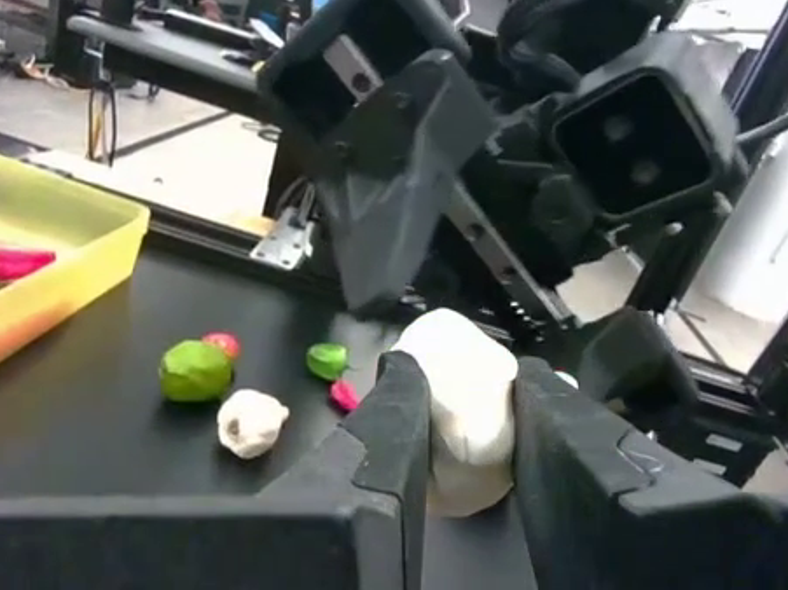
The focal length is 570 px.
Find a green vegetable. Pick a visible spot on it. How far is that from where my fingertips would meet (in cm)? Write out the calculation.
Where the fingertips would meet: at (469, 380), depth ≈ 11.0 cm
Green vegetable: at (196, 369), depth ≈ 40.4 cm
Ahead = object depth − fingertip depth = 40.4 − 11.0 = 29.4 cm
Right of the fingertips ≈ -16.8 cm
Down from the fingertips ≈ 4.4 cm
Distance = √(ahead² + right² + down²) = √(29.4² + (-16.8)² + 4.4²) = 34.1 cm
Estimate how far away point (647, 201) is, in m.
0.19
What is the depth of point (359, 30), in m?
0.17
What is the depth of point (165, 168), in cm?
304.2
